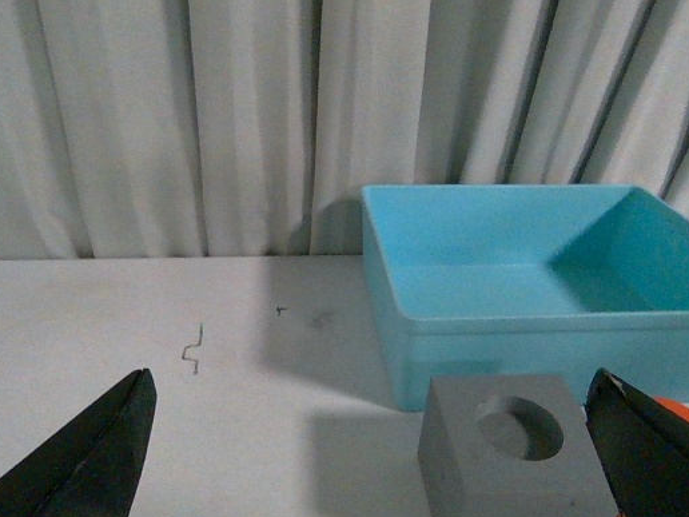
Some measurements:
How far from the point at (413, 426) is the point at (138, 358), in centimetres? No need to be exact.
25 cm or so.

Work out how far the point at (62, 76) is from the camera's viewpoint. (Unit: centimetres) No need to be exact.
Depth: 49 cm.

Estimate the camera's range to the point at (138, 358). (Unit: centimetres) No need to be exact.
About 48 cm from the camera.

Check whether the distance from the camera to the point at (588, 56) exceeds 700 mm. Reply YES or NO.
NO

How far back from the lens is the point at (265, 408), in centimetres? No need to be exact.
About 43 cm.

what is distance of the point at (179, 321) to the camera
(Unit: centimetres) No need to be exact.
53 cm or so.

